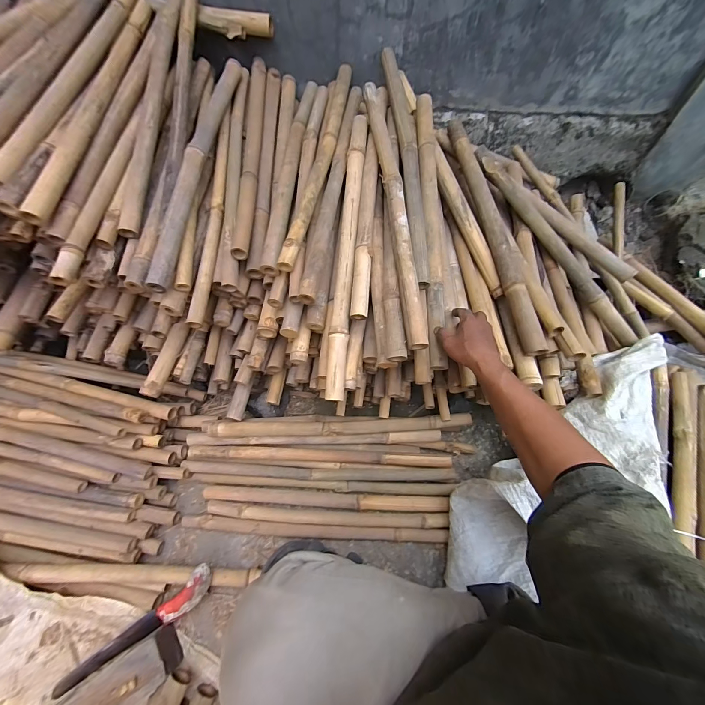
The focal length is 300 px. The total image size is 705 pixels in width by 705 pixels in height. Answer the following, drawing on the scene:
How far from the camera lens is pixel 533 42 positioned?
0.687 meters

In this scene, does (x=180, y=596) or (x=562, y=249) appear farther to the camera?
(x=562, y=249)

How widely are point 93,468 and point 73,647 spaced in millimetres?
330

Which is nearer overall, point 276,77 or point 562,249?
point 562,249

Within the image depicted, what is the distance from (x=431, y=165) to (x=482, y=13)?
1.140ft

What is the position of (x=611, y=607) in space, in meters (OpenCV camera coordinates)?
(0.153, 0.151, 0.179)

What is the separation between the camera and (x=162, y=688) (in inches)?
20.38

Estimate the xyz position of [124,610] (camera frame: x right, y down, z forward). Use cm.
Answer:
(-45.0, 51.0, 59.8)

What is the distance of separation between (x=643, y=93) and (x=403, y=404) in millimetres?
952

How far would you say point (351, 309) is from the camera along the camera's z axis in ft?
1.894

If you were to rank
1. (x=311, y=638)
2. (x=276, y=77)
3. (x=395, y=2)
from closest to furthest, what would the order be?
1. (x=311, y=638)
2. (x=395, y=2)
3. (x=276, y=77)

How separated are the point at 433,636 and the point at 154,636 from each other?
535 mm

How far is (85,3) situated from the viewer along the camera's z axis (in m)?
0.630

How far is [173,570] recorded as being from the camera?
2.062ft

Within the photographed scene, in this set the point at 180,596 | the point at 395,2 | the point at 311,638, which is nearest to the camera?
the point at 311,638

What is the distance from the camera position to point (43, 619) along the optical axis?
0.602 metres

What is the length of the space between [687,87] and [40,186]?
1317 millimetres

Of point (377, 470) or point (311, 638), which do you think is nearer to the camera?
point (311, 638)

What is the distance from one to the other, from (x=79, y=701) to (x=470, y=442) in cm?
87.6

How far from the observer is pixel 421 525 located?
66.9 centimetres

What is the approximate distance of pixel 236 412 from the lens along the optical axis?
0.699m

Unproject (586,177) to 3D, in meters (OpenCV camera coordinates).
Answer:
(0.720, -0.538, 0.933)

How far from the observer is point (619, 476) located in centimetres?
32.8
